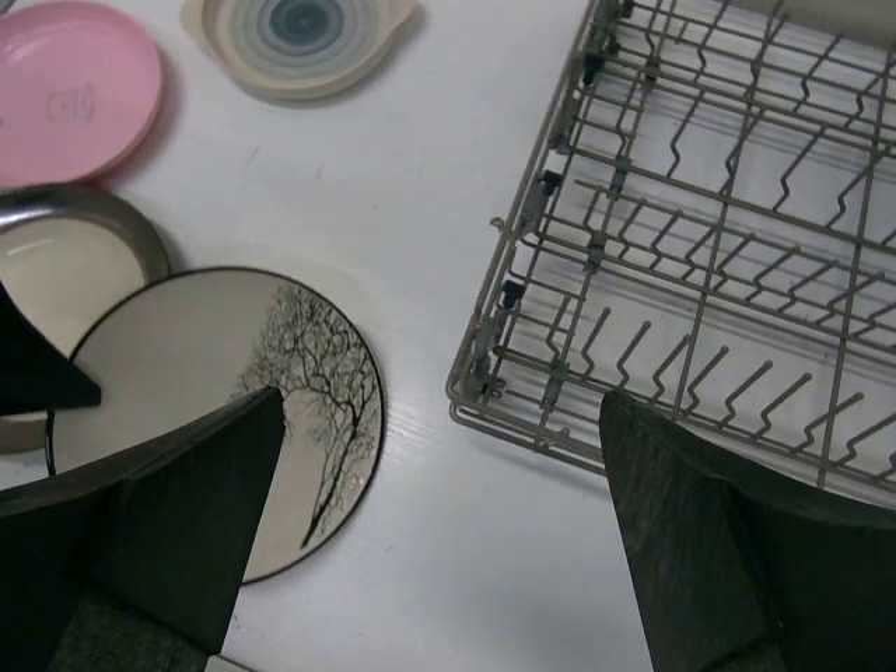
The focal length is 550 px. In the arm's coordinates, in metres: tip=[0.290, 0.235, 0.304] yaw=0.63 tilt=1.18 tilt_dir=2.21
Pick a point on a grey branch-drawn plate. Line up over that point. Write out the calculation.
Grey branch-drawn plate: at (200, 339)
Spot straight below the gripper: (469, 468)
Error right in the image: about -0.181 m
Error up in the image: about 0.081 m
Image right, in the arm's axes = (cos(yaw), sin(yaw)) = (cos(0.63), sin(0.63)) = (0.808, 0.589)
Image up, in the arm's axes = (-sin(yaw), cos(yaw)) = (-0.589, 0.808)
Move = error right * image right + error up * image up = -0.181 * (0.808, 0.589) + 0.081 * (-0.589, 0.808) = (-0.194, -0.041) m
Goal = tip + move = (0.290, 0.235) + (-0.194, -0.041) = (0.096, 0.194) m
Distance to move = sqrt((-0.194)^2 + (-0.041)^2) = 0.198 m
Lined up to begin with (within 0.02 m)? 0.198 >= 0.02, so no
